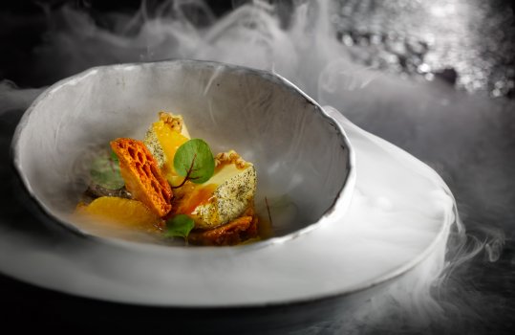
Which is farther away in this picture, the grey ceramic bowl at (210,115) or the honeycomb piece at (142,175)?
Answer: the grey ceramic bowl
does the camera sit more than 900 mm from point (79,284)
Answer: no
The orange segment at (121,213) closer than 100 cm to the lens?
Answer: yes
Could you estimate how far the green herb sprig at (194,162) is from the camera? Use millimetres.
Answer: approximately 588 mm
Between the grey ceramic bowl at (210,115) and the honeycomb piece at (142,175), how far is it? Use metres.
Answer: approximately 0.106 m
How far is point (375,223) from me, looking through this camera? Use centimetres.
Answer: approximately 55.2 cm
